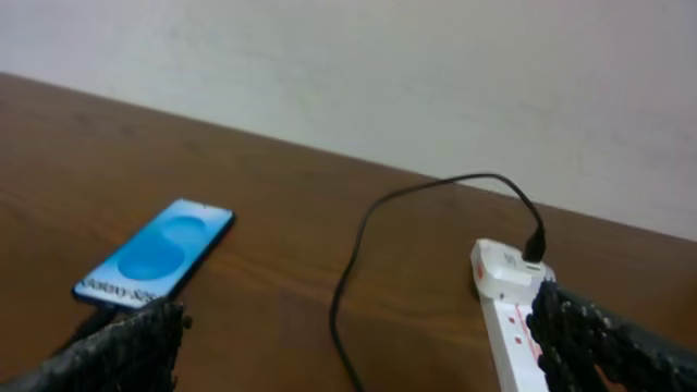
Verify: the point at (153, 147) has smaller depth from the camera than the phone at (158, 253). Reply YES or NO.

NO

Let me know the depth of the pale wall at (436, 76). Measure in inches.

The camera is 21.7 inches from the pale wall at (436, 76).

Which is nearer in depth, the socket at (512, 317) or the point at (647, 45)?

The socket at (512, 317), I think.

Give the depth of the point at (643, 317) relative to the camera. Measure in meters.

It's about 0.397 meters away.

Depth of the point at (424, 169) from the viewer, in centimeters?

The camera is 62.5 centimeters from the point at (424, 169).

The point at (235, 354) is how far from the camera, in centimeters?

Estimated at 27.2 centimeters.

